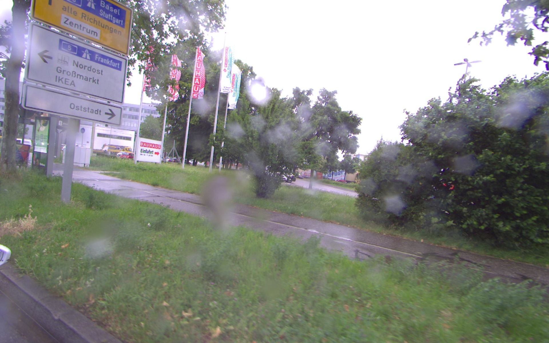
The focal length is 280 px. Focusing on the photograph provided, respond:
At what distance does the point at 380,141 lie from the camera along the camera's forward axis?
10.4 metres

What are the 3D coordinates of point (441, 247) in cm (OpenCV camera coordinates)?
(444, 177, 757)

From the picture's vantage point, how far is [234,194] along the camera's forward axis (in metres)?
13.8

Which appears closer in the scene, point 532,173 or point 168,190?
point 532,173

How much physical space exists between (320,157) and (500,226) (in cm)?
796

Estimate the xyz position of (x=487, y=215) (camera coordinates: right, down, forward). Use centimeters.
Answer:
(556, 92, 741)

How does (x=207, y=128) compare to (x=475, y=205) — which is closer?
(x=475, y=205)

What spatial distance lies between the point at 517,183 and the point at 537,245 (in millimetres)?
2275

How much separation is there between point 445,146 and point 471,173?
980mm

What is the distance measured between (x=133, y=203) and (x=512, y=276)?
890cm

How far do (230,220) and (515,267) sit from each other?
6.86 meters

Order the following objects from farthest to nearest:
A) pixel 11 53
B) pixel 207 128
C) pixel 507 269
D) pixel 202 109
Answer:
pixel 207 128 → pixel 202 109 → pixel 507 269 → pixel 11 53

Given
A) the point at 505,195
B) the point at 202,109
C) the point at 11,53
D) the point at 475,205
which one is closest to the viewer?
the point at 11,53

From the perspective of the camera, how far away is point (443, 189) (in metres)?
9.07

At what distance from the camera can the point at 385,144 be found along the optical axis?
956 cm

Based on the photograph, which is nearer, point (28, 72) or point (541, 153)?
point (28, 72)

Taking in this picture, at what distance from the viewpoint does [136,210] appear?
20.2 feet

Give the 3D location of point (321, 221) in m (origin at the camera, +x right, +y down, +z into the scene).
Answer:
(1.54, 1.36, 9.41)

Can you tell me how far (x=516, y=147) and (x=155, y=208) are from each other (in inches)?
365

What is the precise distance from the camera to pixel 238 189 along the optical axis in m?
16.1

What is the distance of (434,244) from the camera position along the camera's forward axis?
787cm

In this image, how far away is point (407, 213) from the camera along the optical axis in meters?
8.95

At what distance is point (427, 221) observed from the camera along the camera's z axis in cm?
965
